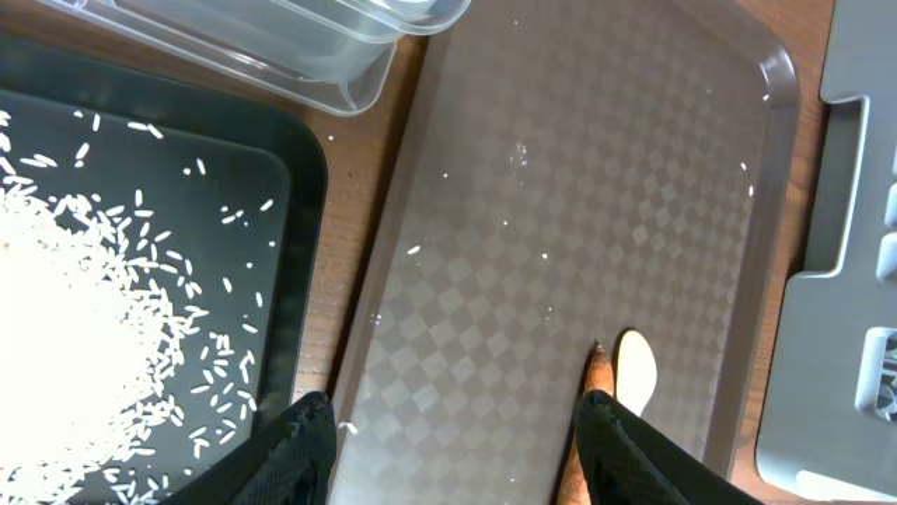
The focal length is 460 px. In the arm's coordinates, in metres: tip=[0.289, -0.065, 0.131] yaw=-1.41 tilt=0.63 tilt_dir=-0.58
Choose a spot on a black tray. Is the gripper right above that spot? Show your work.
Black tray: pixel (254, 145)
Going straight down, the gripper lands at: (324, 319)
Gap right in the picture ~ -0.033 m
Gap up in the picture ~ 0.079 m
Picture right, in the arm's axes = (cos(yaw), sin(yaw)) = (cos(-1.41), sin(-1.41)) = (0.160, -0.987)
Picture up, in the arm's axes = (-sin(yaw), cos(yaw)) = (0.987, 0.160)
Move = gap right * picture right + gap up * picture up = -0.033 * (0.160, -0.987) + 0.079 * (0.987, 0.160) = (0.073, 0.045) m
Target = tip + move = (0.289, -0.065) + (0.073, 0.045) = (0.362, -0.020) m
Length of the move = sqrt(0.073**2 + 0.045**2) = 0.086 m
Lined up (within 0.02 m)? 0.086 >= 0.02, so no
